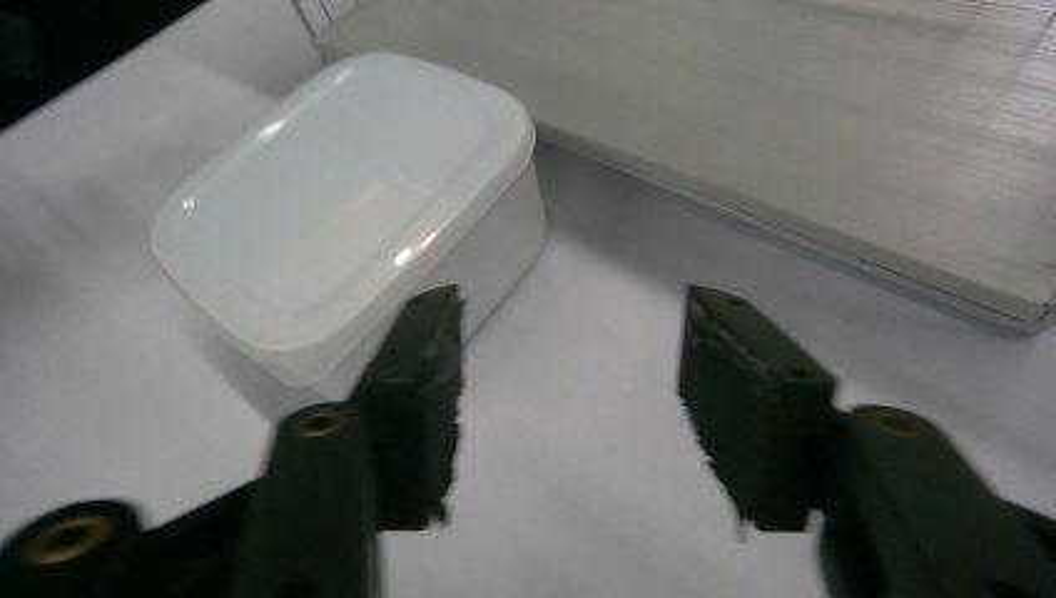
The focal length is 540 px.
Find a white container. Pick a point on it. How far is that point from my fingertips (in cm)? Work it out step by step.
Where the fingertips would meet: pixel (569, 330), depth ≈ 11.2 cm
White container: pixel (367, 205), depth ≈ 18.1 cm
Forward = object depth − fingertip depth = 18.1 − 11.2 = 6.9 cm
Right of the fingertips ≈ -6.2 cm
Down from the fingertips ≈ -3.8 cm
Straight-line distance = √(forward² + right² + down²) = √(6.9² + (-6.2)² + (-3.8)²) = 10.0 cm
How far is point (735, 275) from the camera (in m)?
0.21
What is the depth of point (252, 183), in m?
0.20
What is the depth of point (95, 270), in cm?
28.3
